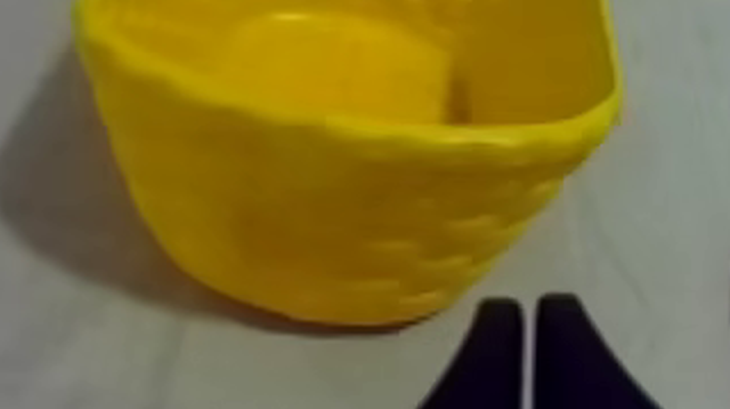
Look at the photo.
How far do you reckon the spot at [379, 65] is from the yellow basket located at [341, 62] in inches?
About 0.8in, straight-line.

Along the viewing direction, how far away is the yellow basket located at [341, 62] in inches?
About 18.0in.

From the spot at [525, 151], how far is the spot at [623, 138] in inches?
I'd say 8.3in.

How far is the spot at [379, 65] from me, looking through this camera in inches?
Somewhere near 18.1in.

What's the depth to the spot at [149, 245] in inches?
The depth is 14.1in.

